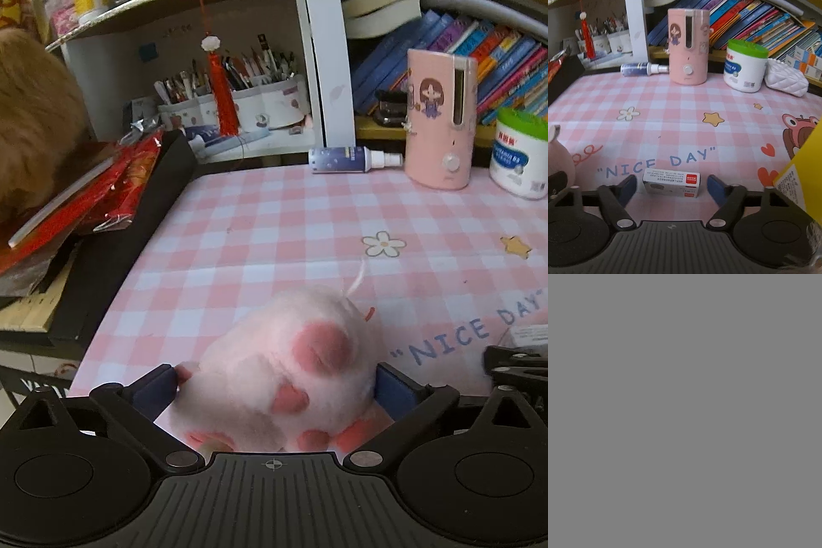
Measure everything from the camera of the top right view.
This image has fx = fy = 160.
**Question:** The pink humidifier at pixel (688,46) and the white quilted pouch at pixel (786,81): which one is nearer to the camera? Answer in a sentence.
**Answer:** The pink humidifier is nearer the lens.

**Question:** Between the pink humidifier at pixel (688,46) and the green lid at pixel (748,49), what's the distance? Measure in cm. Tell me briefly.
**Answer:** About 11.6 centimetres, straight-line.

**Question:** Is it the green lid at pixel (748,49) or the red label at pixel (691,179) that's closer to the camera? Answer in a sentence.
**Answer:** The closer one is the red label.

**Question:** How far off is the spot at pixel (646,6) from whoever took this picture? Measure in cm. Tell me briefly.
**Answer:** 28.8 centimetres.

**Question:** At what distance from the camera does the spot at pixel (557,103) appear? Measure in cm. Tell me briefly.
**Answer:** Roughly 29.1 centimetres.

